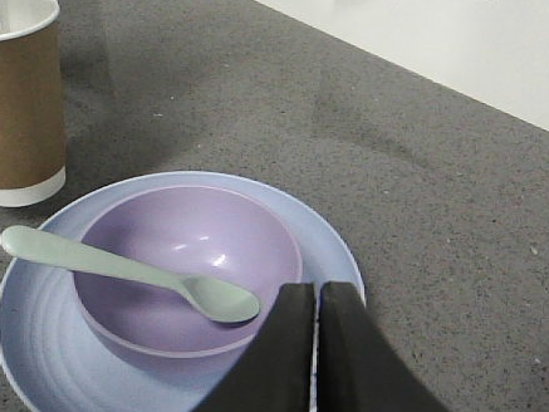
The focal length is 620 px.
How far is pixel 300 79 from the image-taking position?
2.151 feet

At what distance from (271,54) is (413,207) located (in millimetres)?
269

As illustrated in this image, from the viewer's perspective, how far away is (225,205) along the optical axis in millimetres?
432

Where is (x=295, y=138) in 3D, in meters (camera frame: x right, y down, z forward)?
(0.020, -0.062, 0.578)

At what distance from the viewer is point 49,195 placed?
1.526ft

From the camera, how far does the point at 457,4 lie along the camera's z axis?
61.9 cm

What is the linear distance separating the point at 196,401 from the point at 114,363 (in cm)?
5.4

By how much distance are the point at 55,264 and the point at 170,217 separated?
0.303ft

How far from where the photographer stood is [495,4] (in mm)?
595

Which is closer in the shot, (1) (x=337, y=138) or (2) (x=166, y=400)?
(2) (x=166, y=400)

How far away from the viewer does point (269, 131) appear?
582mm

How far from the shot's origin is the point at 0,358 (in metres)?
0.358

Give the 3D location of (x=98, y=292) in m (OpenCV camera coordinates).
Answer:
(-0.104, 0.051, 0.389)

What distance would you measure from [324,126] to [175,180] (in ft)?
0.585

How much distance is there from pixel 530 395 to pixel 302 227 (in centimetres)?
18.7

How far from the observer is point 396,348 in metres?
0.415

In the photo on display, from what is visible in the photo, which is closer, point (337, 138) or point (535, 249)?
point (535, 249)

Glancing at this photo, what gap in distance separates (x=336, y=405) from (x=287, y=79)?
23.17 inches

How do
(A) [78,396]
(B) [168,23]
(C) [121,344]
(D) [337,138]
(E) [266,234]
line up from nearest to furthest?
(C) [121,344] < (A) [78,396] < (E) [266,234] < (D) [337,138] < (B) [168,23]

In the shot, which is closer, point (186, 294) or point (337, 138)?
point (186, 294)

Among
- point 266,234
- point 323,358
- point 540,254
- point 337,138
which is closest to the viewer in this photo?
point 323,358

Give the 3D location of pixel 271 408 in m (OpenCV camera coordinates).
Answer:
(0.000, 0.024, 0.077)

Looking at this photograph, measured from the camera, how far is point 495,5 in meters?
0.595
